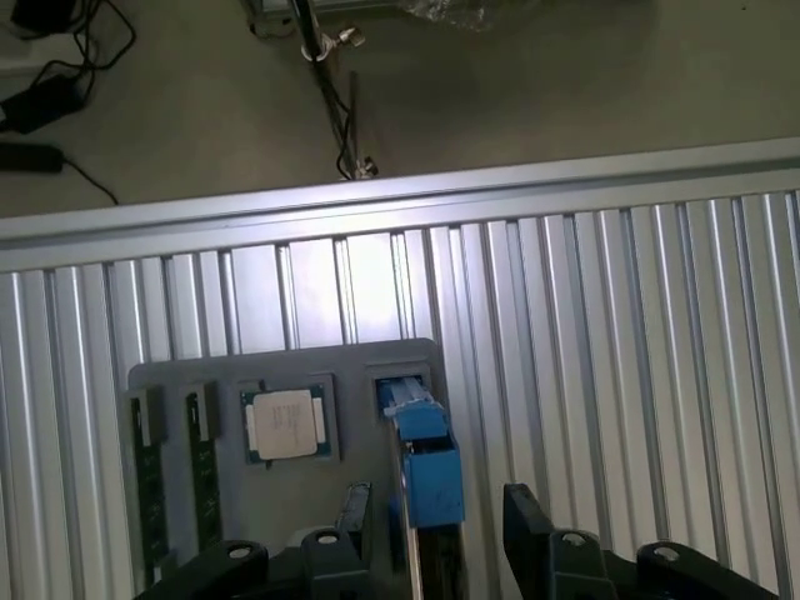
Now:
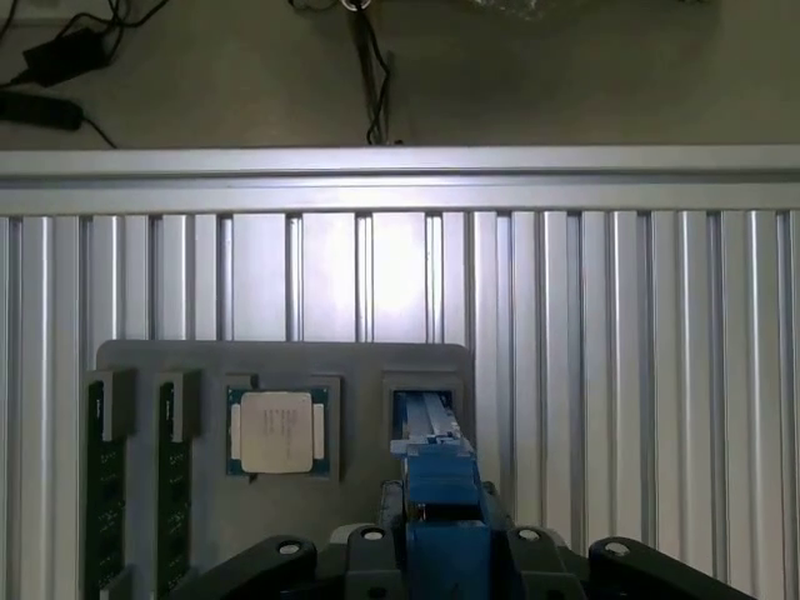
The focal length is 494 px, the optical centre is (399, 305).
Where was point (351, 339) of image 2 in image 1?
[339, 342]
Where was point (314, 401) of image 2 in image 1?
[313, 396]
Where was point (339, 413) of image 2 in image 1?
[334, 403]
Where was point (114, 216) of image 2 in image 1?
[131, 260]
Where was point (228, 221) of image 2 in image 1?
[227, 255]
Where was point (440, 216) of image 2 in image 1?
[403, 234]
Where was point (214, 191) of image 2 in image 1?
[213, 232]
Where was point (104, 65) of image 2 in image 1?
[79, 108]
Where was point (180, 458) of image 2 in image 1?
[208, 454]
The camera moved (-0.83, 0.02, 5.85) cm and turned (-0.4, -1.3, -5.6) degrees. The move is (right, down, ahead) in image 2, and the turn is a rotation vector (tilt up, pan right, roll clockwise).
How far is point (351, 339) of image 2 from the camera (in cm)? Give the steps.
Same point in image 1: (339, 342)
Lens distortion: small
Corrected for the turn = (339, 342) rotated by (0.4, 1.3, 5.6) degrees = (347, 333)
Parallax in y = 333 − 339 = -6 px, too small to triangulate
Depth ≈ 27.6 cm
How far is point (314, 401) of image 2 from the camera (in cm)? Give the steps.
Same point in image 1: (313, 396)
Lens distortion: small
Corrected for the turn = (313, 396) rotated by (0.4, 1.3, 5.6) degrees = (316, 384)
Parallax in y = 384 − 401 = -17 px
Pixels from centre = 384 − 305 = 79 px
Depth = (focal length × move down − pixels from centre × move ahead) / parallax = (494 × 0.02 − 79 × 5.85) / (-17) = (9.88 − 462.15) / (-17) = -452.27 / (-17) = 26.6 cm
